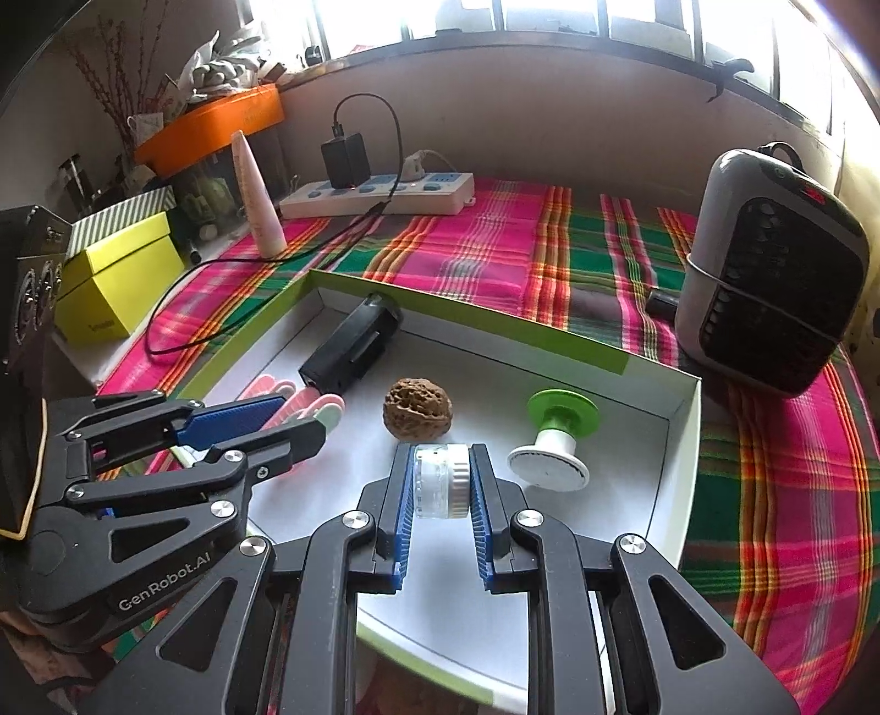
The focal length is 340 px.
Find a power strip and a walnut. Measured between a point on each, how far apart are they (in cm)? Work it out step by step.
Power strip: pixel (438, 194), depth: about 30.9 cm
Walnut: pixel (417, 411), depth: about 14.3 cm
Offset in the image plane: about 19.3 cm
Depth offset = 30.9 - 14.3 = 16.6 cm
Distance = sqrt(offset in the image plane^2 + depth offset^2) = sqrt(19.3^2 + 16.6^2) = 25.5 cm
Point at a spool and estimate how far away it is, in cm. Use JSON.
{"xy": [564, 416], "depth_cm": 12.9}
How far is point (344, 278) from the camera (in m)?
0.203
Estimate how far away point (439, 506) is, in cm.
10.6
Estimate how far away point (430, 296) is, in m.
0.177
